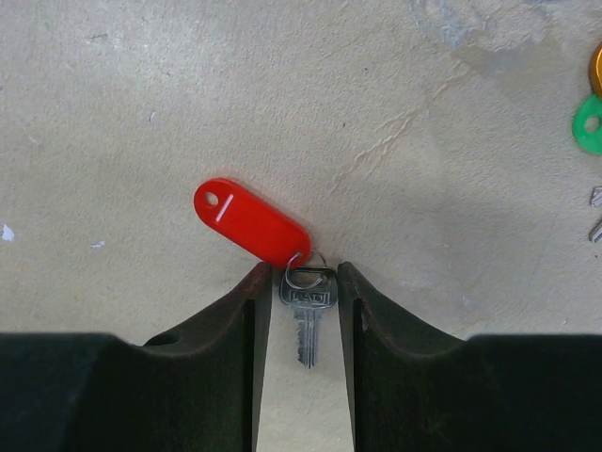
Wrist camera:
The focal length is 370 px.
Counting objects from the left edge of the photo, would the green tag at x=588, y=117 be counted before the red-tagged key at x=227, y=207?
No
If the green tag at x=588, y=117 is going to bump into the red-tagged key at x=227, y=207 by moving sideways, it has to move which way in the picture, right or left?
Left
